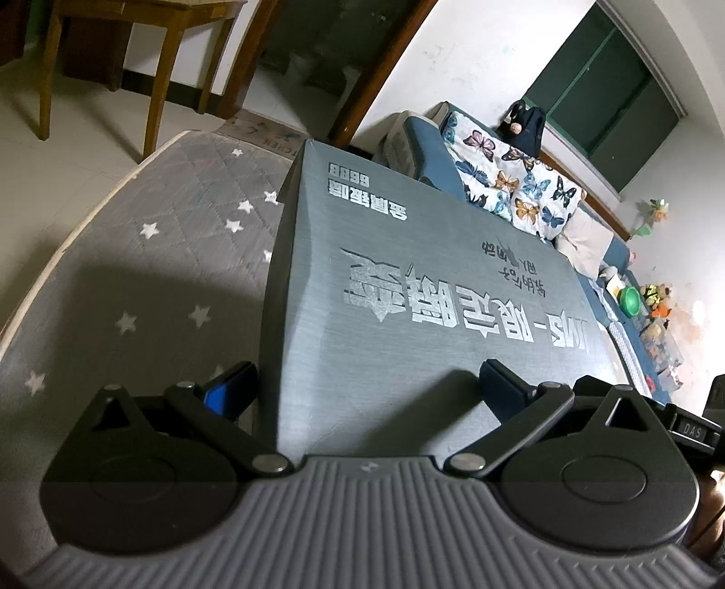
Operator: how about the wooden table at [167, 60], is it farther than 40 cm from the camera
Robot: Yes
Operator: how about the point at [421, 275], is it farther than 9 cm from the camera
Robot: Yes
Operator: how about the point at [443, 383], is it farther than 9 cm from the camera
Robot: Yes
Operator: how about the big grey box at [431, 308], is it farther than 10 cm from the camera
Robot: Yes
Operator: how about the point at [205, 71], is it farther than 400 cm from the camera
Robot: No
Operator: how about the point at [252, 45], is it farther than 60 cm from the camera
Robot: Yes
